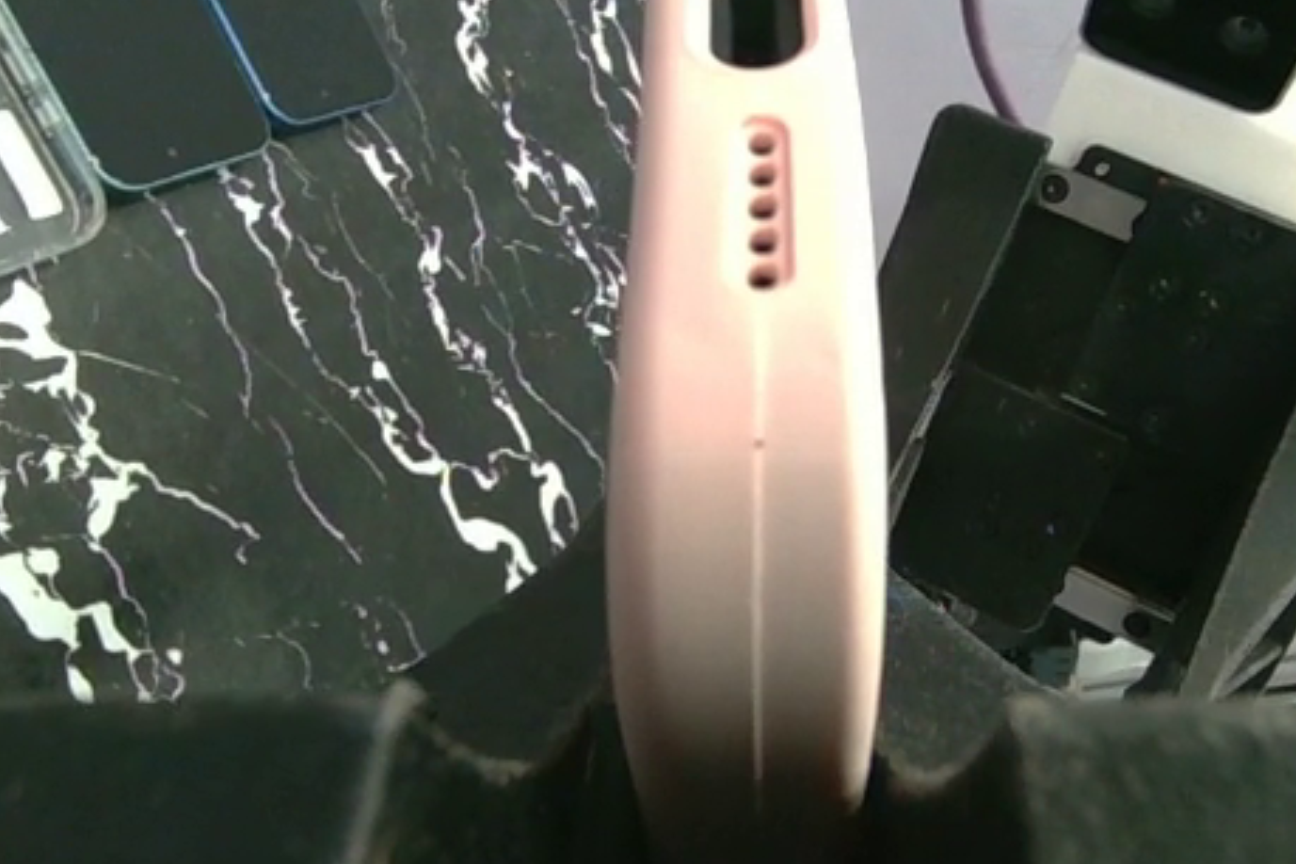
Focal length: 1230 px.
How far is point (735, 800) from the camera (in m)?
0.064
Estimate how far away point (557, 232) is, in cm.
53.6
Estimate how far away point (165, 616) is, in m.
0.325
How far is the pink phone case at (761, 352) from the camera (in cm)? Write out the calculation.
Physical span ≈ 1.4 cm
Opposite edges: (619, 352), (876, 352)
Span in pixels = 876 - 619 = 257 px
Depth = focal length * physical span / span in pixels = 1230 * 1.4 / 257 = 6.7 cm
